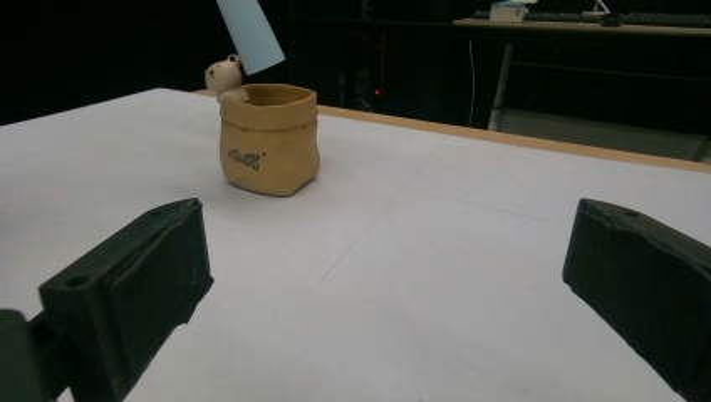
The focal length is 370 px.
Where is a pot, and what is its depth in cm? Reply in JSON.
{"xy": [269, 139], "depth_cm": 27.6}
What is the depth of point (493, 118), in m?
1.607
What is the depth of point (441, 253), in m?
0.238
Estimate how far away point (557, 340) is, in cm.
17.8
